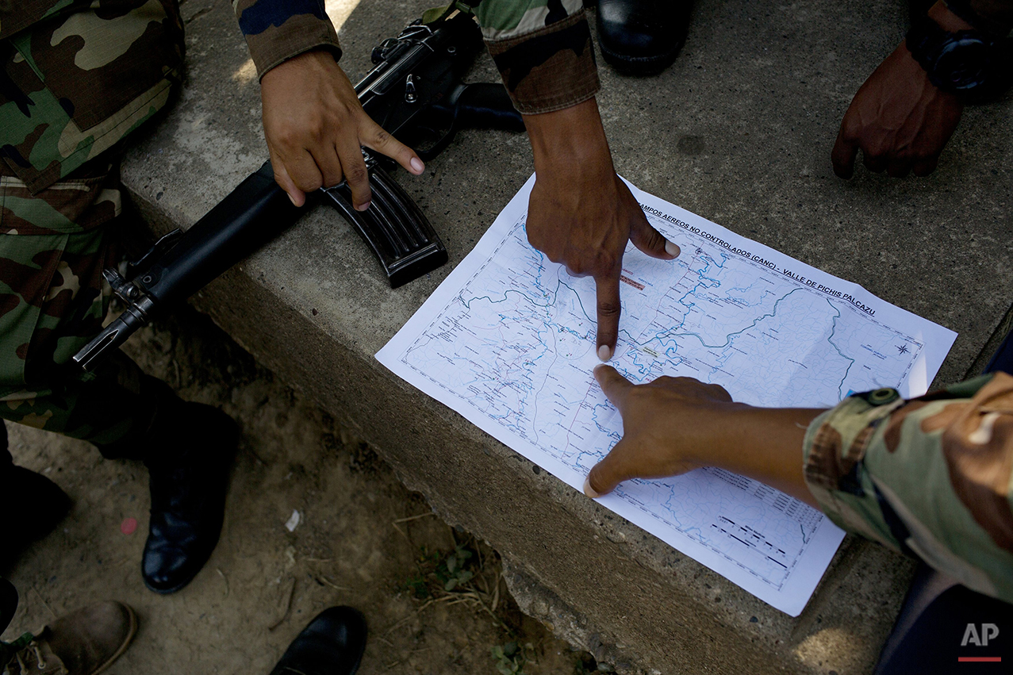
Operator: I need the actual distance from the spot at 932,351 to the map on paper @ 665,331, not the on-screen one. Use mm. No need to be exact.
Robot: 212 mm
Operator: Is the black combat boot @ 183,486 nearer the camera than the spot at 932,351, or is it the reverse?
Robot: the spot at 932,351
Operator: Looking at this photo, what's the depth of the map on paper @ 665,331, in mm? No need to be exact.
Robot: 601 mm
